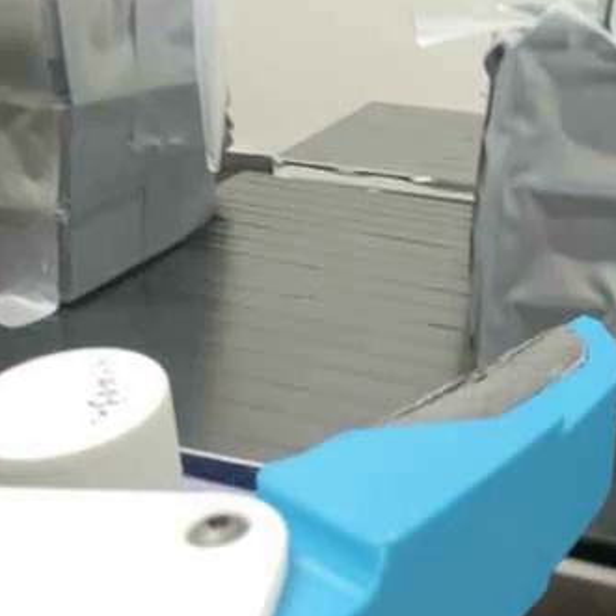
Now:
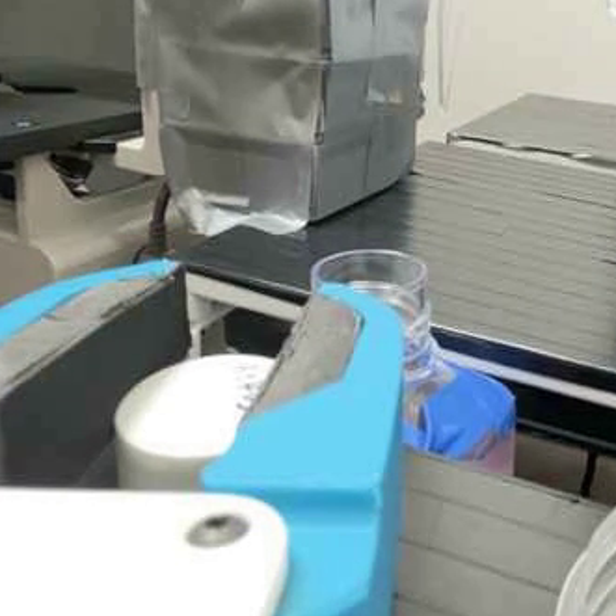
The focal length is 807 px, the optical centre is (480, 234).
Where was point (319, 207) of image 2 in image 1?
[73, 285]
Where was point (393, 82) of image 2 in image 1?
[172, 119]
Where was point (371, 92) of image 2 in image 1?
[139, 134]
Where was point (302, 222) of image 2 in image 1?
[52, 305]
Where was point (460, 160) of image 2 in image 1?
[281, 197]
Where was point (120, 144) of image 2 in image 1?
out of view
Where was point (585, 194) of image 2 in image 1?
[419, 232]
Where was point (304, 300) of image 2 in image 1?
hidden
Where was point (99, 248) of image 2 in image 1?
out of view
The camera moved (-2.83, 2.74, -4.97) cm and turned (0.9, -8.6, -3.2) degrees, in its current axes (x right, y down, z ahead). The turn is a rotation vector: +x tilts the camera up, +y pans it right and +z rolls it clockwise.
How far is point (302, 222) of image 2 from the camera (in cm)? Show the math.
In image 1: (52, 305)
Lens distortion: too large to triangulate
Estimated depth ≈ 35.5 cm
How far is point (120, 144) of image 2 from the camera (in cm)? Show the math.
In image 1: out of view, so can't triangulate
Estimated depth ≈ 40.9 cm
